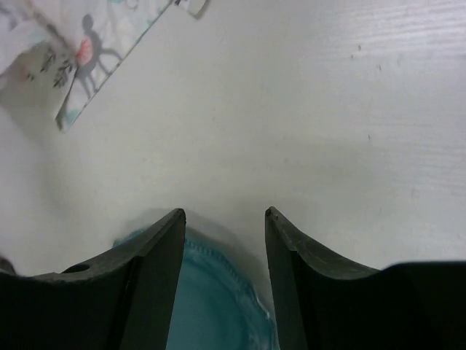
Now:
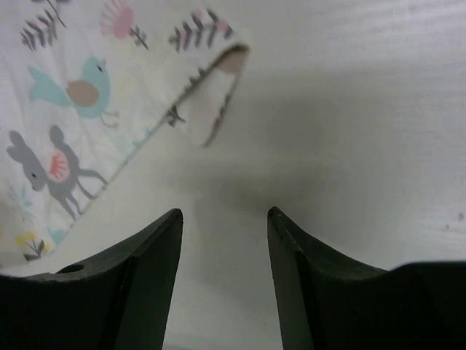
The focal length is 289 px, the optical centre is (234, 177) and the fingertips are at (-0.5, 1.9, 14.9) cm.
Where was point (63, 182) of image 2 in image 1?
[86, 64]
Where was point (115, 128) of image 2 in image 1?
[134, 10]
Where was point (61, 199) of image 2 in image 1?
[82, 78]
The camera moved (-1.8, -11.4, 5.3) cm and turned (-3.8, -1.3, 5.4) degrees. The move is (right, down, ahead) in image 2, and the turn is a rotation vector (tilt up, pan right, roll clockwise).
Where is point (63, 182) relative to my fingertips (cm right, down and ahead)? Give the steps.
In image 1: (86, 64)
Lens distortion: small
With the camera's turn undone = (86, 64) rotated by (3.8, 1.3, -5.4) degrees = (79, 57)
Shift in y = 57 - 182 = -125 px
Pixels from centre = 57 - 177 = -120 px
Depth = (focal length * move down - pixels from centre * move ahead) / shift = (289 * (-11.4) - (-120) * 5.3) / (-125) = (-3294.6 - (-636)) / (-125) = -2658.6 / (-125) = 21.3 cm
Right of the camera ≈ -12.8 cm
Down from the camera ≈ 0.4 cm
From the fingertips = (right, down, depth) - fingertips = (-12.8, 0.4, 21.3) - (-0.5, 1.9, 14.9) = (-12.3, -1.5, 6.4) cm
Would the fingertips close on that exact spot? no
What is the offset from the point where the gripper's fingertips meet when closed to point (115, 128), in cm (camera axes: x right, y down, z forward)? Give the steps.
In image 1: (134, 10)
Lens distortion: small
With the camera's turn undone = (134, 10) rotated by (3.8, 1.3, -5.4) degrees = (121, -5)
Shift in y = -5 - 128 = -133 px
Pixels from centre = -5 - 177 = -182 px
Depth = (focal length * move down - pixels from centre * move ahead) / shift = (289 * (-11.4) - (-182) * 5.3) / (-133) = (-3294.6 - (-964.6)) / (-133) = -2330 / (-133) = 17.5 cm
Right of the camera = (x - centre x) * depth / focal length = (115 - 234) * 17.5 / 289 = -7.2 cm
Down from the camera = (y - centre y) * depth / focal length = (128 - 177) * 17.5 / 289 = -3.0 cm
From the fingertips = (right, down, depth) - fingertips = (-7.2, -3.0, 17.5) - (-0.5, 1.9, 14.9) = (-6.7, -4.9, 2.6) cm
Would the fingertips close on that exact spot? no
